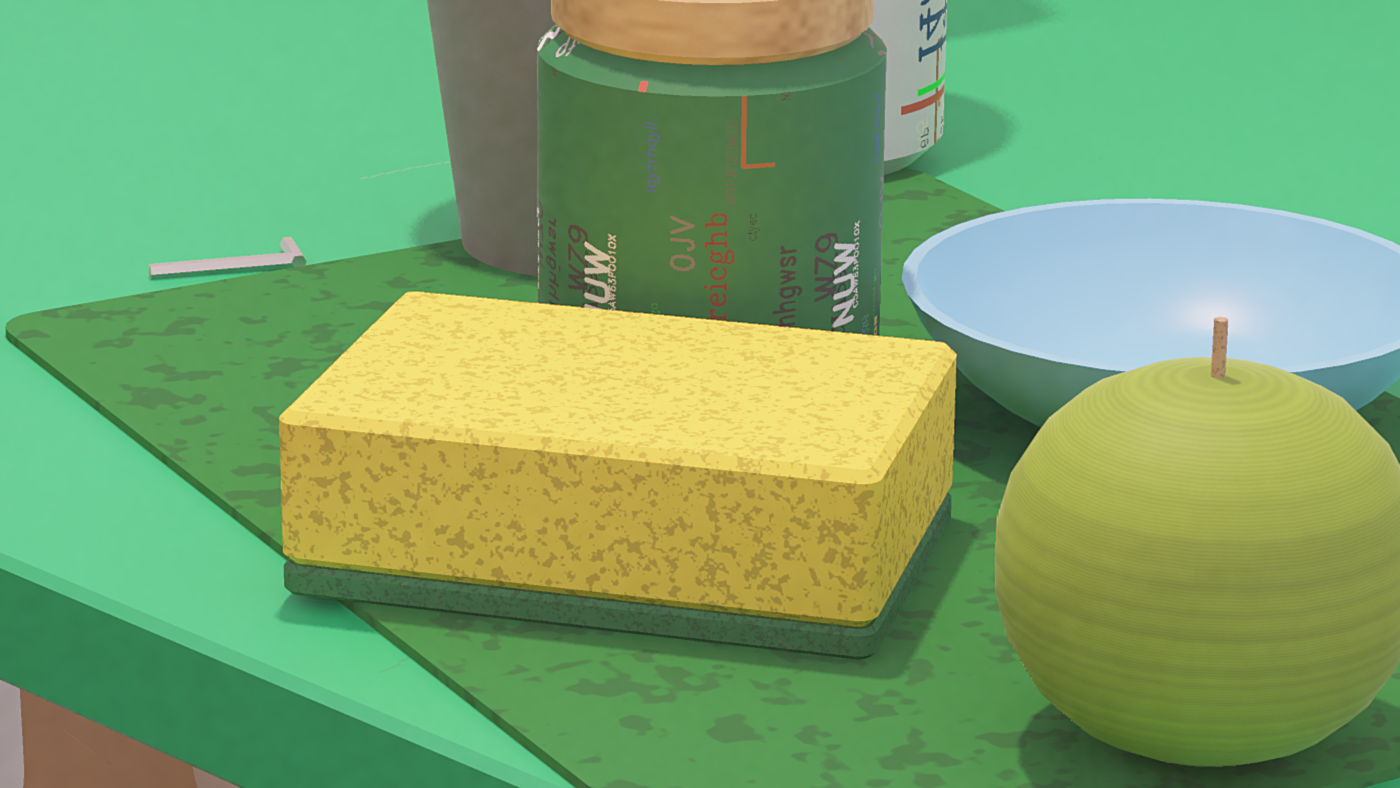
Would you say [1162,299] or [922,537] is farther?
[1162,299]

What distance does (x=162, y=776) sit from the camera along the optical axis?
1912 mm

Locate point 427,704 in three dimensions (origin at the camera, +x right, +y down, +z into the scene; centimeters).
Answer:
(-4.8, 5.5, 73.8)

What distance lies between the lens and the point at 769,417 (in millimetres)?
764

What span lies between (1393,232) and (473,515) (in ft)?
1.05

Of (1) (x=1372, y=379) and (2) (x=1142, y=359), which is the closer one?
(1) (x=1372, y=379)

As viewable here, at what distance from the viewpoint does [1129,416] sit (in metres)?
0.69

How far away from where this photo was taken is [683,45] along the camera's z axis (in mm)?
809

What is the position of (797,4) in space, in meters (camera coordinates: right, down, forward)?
(0.019, -0.076, 0.810)

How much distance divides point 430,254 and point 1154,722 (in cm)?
32.3

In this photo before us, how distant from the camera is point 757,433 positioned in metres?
0.76

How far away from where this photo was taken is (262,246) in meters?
0.98

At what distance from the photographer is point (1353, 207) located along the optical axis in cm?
101.4

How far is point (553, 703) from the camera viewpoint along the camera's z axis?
73.3 centimetres

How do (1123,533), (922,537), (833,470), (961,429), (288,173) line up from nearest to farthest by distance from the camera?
(1123,533), (833,470), (922,537), (961,429), (288,173)

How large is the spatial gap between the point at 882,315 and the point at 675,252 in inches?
4.62

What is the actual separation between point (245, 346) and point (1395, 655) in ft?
1.00
